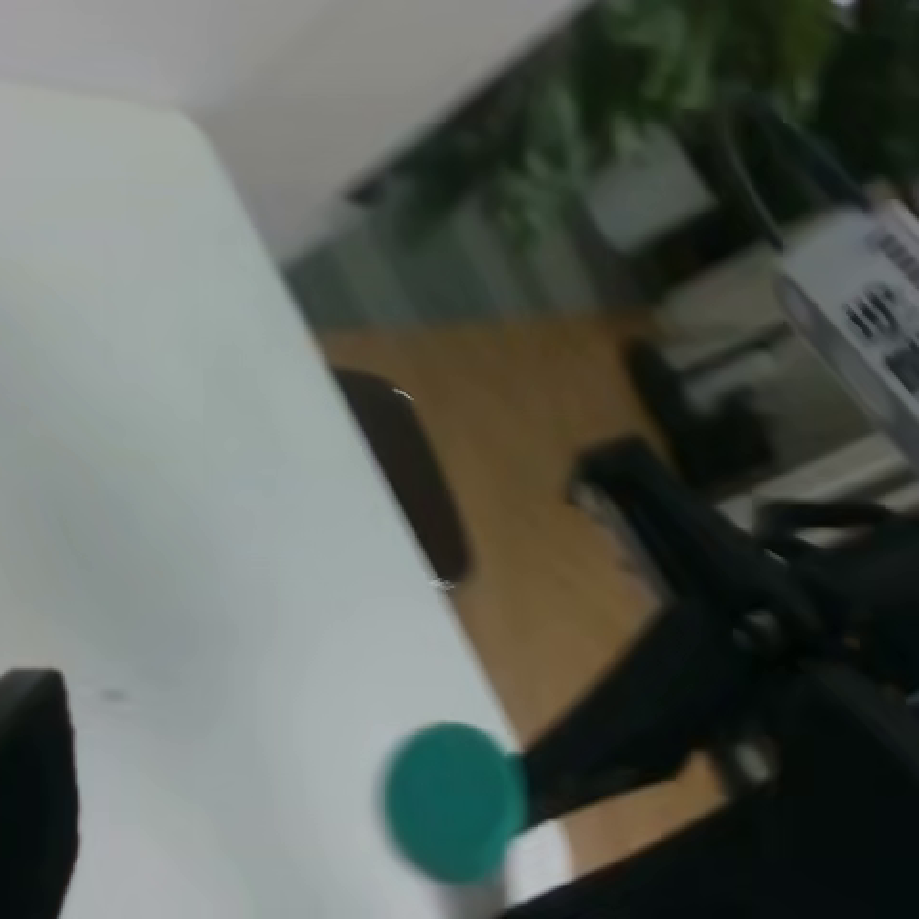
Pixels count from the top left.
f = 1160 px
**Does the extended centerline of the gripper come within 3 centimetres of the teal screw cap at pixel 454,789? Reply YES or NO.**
NO

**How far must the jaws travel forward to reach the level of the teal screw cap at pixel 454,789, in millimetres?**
Approximately 54 millimetres.

